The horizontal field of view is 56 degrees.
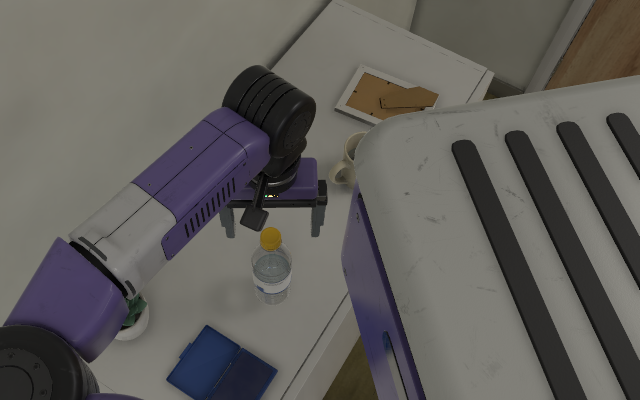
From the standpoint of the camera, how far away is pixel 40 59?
28.58 inches

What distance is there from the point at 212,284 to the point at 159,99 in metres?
0.333

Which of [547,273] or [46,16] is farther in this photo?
[46,16]

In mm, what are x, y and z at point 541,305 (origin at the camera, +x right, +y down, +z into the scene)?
(93, 44, 251)

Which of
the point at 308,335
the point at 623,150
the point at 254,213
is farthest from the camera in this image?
the point at 308,335

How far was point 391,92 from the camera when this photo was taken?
128.2 cm

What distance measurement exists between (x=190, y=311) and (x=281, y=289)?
0.174m

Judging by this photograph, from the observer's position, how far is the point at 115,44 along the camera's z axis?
32.88 inches

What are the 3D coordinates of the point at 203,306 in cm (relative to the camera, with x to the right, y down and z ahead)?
(-20.2, 18.5, 104.3)

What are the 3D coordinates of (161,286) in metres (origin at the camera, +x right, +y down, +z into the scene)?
(-0.279, 0.152, 1.057)

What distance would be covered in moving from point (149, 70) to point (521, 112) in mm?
750

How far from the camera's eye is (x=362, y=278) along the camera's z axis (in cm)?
32.3

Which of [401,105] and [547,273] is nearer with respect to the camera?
[547,273]

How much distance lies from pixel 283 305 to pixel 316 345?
91 mm

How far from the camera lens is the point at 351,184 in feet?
3.797

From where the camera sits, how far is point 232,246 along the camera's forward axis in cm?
110.2

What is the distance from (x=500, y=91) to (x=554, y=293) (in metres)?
2.200

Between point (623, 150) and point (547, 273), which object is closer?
point (547, 273)

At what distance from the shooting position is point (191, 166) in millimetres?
540

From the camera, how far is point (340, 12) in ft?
4.639

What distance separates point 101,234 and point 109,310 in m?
0.064

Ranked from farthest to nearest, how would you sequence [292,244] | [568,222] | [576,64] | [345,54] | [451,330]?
1. [576,64]
2. [345,54]
3. [292,244]
4. [568,222]
5. [451,330]

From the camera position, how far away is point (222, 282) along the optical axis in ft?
3.500
